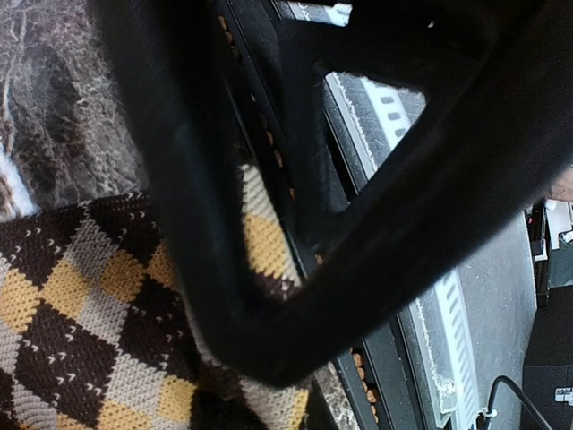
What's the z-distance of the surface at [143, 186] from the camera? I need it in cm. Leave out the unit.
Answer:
8.5
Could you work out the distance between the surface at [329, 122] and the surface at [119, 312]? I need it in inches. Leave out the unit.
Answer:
4.6
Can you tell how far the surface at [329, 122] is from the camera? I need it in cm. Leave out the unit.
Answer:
13.9
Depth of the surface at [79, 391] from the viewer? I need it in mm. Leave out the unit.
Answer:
52
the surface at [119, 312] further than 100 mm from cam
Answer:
no
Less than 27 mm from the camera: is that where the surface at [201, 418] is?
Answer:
no
